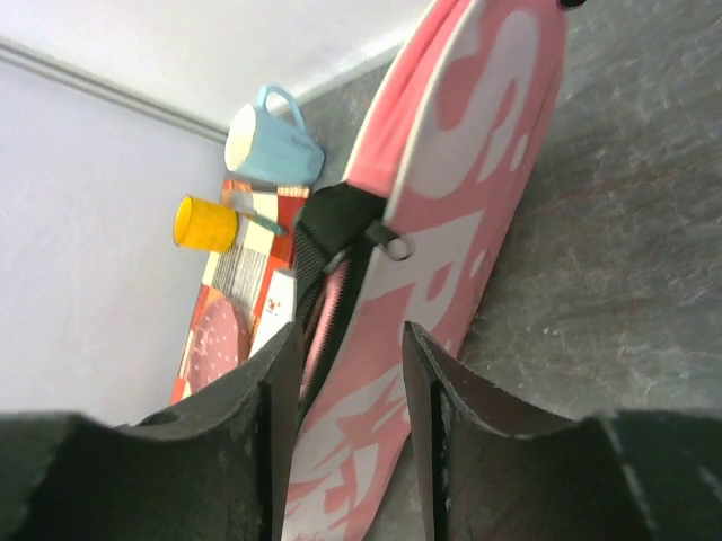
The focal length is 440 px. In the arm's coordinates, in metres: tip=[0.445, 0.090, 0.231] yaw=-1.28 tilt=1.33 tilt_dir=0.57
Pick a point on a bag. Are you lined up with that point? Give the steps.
Bag: pixel (399, 242)
Going straight down, the gripper lands at: (606, 375)
Gap right in the image ≈ 0.004 m
Gap up in the image ≈ 0.037 m
Image right, in the arm's axes = (cos(yaw), sin(yaw)) = (cos(-1.28), sin(-1.28)) = (0.287, -0.958)
Image up, in the arm's axes = (-sin(yaw), cos(yaw)) = (0.958, 0.287)
Move = gap right · image right + gap up · image up = 0.004 · (0.287, -0.958) + 0.037 · (0.958, 0.287) = (0.037, 0.007) m
Goal = tip + move = (0.445, 0.090) + (0.037, 0.007) = (0.482, 0.097) m
Distance to move = √(0.037² + 0.007²) = 0.038 m
Lined up (within 0.02 m)? 0.038 ≥ 0.02, so no
